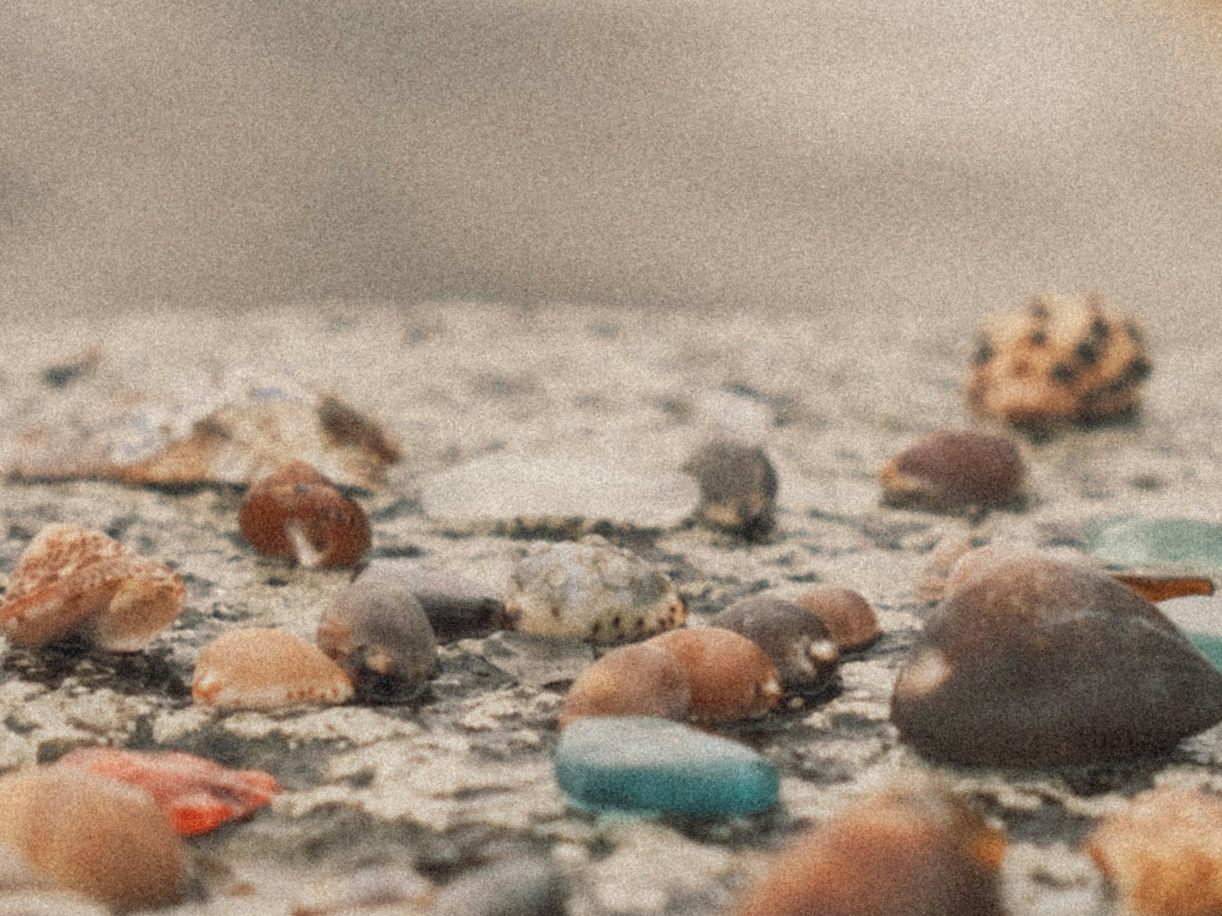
> Measure the small seashell at pixel (x=862, y=910) to the red coral fragment at pixel (x=184, y=784), straight line.
5.0 centimeters
> Okay, and how long is the turquoise sea glass piece at pixel (x=661, y=769)?
1.4 centimeters
> What is the distance between the seashell at pixel (x=1052, y=672) and the tan shell at pixel (x=70, y=839), measured point to point?
6.6 centimeters
> Depth estimate for the seashell at pixel (x=1052, y=672), please.
22.7 centimeters
